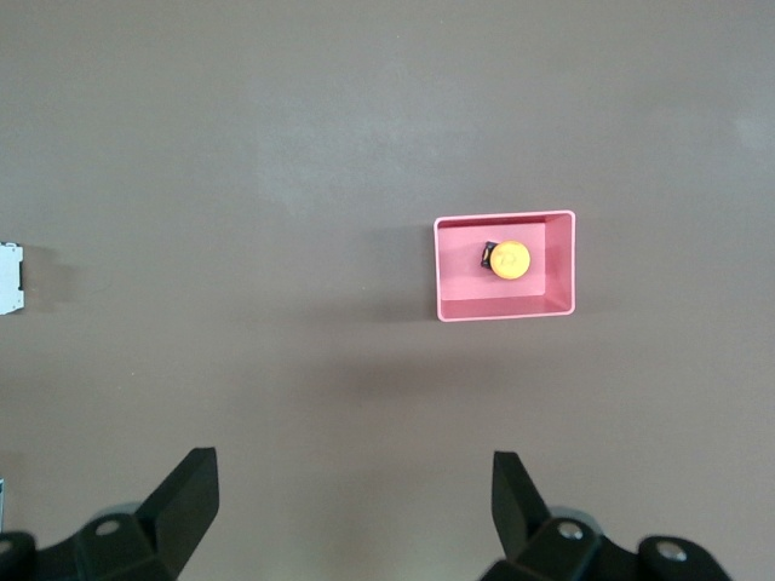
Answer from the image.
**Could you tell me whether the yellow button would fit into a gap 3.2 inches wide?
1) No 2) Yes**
2

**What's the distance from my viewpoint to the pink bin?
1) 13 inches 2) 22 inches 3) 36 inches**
2

